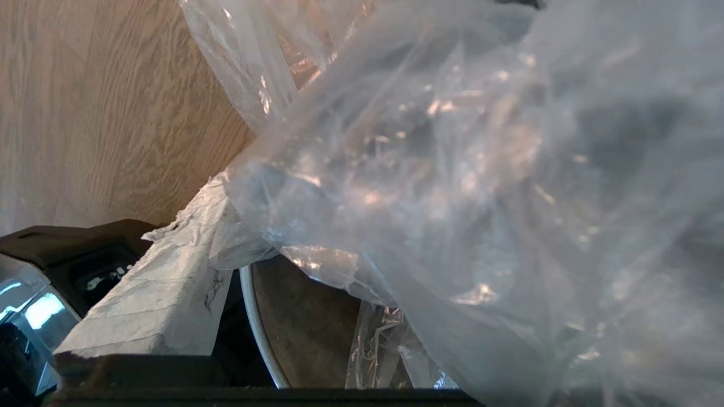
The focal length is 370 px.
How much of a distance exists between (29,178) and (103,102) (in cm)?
32.5

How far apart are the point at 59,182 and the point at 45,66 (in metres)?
0.217

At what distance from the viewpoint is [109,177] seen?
652mm

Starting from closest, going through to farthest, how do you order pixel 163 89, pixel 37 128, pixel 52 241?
pixel 52 241, pixel 163 89, pixel 37 128

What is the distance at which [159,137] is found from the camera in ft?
1.891

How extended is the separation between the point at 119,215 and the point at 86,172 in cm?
10.3

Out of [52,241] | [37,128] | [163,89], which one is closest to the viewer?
[52,241]

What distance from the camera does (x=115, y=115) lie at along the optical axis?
1.976ft

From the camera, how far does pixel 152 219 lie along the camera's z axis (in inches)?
24.85

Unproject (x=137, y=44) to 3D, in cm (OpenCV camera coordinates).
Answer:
(-34.5, -24.7, 55.4)

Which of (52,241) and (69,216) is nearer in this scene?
(52,241)

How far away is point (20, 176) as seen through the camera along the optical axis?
2.528 feet

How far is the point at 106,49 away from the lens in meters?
0.578

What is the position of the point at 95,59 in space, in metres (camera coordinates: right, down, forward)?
(-0.437, -0.239, 0.591)

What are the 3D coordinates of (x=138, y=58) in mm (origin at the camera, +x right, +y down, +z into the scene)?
(-348, -228, 560)

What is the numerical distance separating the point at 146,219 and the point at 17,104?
0.370m

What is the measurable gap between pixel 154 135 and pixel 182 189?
9.7 cm

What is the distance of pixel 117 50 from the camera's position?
1.876 feet

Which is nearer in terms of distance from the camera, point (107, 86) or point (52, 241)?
point (52, 241)

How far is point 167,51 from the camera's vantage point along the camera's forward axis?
53.5 centimetres

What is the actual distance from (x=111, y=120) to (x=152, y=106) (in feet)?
0.333

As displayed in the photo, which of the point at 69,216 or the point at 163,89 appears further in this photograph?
the point at 69,216

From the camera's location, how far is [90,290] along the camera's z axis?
35.8cm
